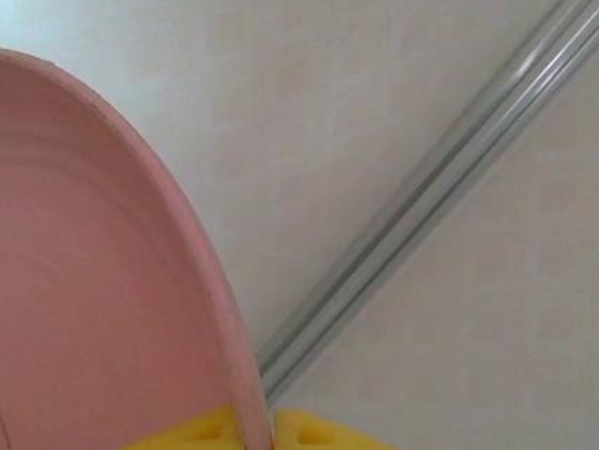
- i need the depth for the surface at 486,398
(Unit: cm) Tell me briefly.
- Close to 43 cm.
- Ranking the surface at 42,56 and the surface at 353,269 by distance from the camera, which comes out farther? Tell me briefly.
- It's the surface at 353,269.
- Judging from the image, how far is the surface at 521,99 from the surface at 42,56? (Unit: cm) Tell me briefly.
- roughly 36 cm
- Quick one: depth of the surface at 458,210? (Unit: cm) Tell me briefly.
- Looks like 49 cm.
- Would the surface at 31,165 be farther from the viewpoint than the surface at 323,133? True or false?
- False
- Is the surface at 521,99 nearer than 100 cm to the camera or not? True or false?
- True
- I need the actual distance from the surface at 31,165 to the surface at 486,398, not the on-screen one. (Unit: cm) Tell me briefly.
- 40 cm or so.
